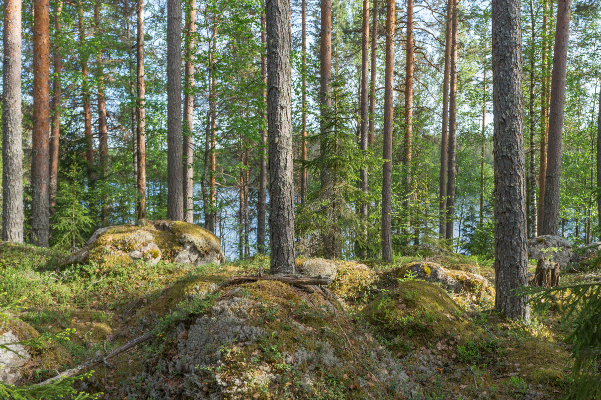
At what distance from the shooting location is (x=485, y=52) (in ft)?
59.6

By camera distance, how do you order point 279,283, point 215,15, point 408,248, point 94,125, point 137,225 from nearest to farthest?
point 279,283
point 137,225
point 215,15
point 408,248
point 94,125

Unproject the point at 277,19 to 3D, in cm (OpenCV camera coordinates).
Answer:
(-34, -269, 583)

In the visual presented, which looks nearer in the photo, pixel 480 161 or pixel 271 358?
pixel 271 358

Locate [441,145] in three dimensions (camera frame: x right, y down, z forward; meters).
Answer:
(6.52, -2.51, 18.16)

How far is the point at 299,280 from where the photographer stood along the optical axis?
5394mm

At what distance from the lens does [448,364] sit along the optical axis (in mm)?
5403

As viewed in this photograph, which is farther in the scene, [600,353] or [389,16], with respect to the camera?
[389,16]

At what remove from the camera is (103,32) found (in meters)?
15.5

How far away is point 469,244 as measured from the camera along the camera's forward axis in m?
17.3

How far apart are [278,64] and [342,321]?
375cm

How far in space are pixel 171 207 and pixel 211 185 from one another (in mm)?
3509

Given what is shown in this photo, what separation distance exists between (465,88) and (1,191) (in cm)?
1953

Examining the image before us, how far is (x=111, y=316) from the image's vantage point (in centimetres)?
667

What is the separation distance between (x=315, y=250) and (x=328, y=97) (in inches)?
141

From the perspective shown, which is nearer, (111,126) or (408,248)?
(408,248)

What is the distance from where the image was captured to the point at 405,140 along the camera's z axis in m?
17.5

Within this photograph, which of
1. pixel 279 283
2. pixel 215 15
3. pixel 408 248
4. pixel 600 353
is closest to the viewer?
pixel 600 353

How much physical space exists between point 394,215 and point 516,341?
314 inches

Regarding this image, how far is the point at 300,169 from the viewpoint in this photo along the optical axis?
9.56 metres

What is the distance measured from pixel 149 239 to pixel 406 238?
9280 mm

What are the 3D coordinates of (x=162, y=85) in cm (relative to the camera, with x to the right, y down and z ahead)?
(-579, -486, 1687)

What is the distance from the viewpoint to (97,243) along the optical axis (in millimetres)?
8935
